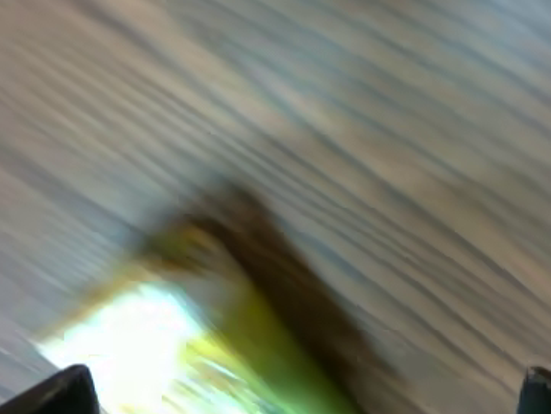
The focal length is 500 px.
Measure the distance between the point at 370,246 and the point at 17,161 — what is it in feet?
0.419

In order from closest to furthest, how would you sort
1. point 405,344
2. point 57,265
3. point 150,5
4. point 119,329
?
point 119,329 → point 150,5 → point 405,344 → point 57,265

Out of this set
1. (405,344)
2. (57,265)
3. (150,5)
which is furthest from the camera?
(57,265)

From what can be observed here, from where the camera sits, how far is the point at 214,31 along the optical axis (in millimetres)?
150

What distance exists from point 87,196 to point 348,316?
0.335 ft

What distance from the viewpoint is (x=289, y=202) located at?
0.537 ft

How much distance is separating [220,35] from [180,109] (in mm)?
27

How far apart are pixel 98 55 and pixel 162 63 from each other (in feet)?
0.071

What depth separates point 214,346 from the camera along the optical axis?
13.0cm

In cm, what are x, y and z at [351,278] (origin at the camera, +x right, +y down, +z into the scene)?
(2.6, 2.5, 16.8)

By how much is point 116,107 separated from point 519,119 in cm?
12.5

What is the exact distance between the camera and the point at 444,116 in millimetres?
144

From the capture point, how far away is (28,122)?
175 mm

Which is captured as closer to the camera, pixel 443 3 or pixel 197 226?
pixel 443 3

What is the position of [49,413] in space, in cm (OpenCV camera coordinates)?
(-3.6, 3.3, 8.0)

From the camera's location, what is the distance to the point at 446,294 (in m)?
0.163

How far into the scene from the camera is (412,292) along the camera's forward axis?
16.5 cm

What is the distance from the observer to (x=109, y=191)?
177 mm

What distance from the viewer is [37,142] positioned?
17.7cm

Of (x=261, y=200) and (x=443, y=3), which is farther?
(x=261, y=200)

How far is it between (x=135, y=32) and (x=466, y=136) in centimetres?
10.6

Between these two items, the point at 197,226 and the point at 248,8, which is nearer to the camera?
the point at 248,8

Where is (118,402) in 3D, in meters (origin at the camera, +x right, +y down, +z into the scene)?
(-0.043, 0.053, 0.136)
